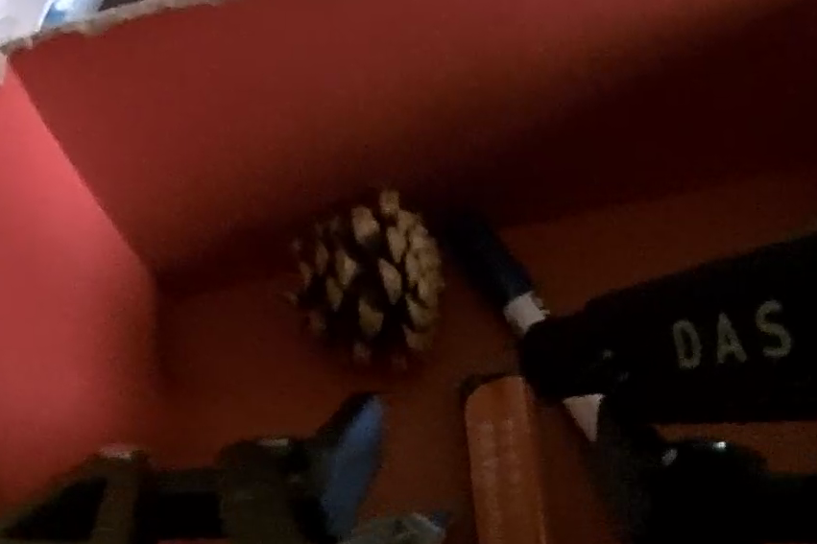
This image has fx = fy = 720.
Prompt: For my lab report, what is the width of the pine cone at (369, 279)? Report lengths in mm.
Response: 43 millimeters.

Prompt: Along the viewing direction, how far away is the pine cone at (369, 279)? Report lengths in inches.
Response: 7.6 inches.

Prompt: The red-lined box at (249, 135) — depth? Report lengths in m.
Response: 0.179 meters.

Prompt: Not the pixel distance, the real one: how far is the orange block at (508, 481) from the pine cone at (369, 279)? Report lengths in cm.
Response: 6.9 centimeters.

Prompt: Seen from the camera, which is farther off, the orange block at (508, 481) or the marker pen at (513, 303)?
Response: The marker pen.

